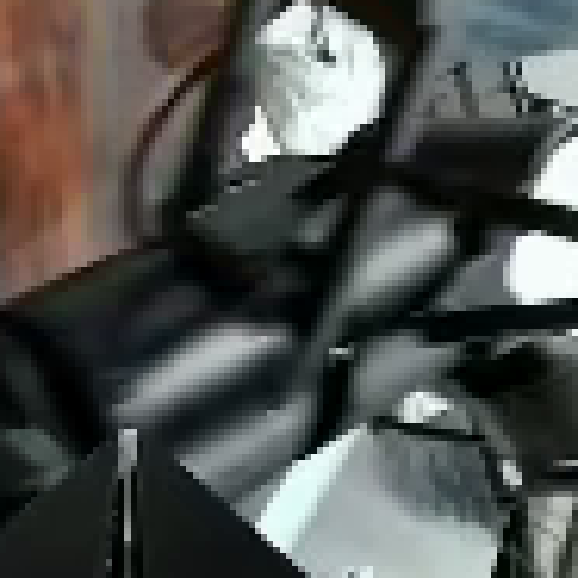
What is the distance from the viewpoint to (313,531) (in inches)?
38.33

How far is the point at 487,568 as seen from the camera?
4.290 ft

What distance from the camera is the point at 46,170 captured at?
0.729 m

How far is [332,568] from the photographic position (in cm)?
99.3

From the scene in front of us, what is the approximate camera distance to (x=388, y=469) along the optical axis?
3.681ft

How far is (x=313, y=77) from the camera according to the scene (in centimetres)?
103.7

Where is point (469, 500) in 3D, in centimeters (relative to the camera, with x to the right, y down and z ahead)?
(15.1, 17.9, 129.1)

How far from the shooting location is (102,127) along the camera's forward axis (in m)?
0.793

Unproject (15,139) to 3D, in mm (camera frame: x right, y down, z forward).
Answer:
(-130, -71, 704)

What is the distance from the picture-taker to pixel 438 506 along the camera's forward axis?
1.216 m

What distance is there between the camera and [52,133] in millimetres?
738
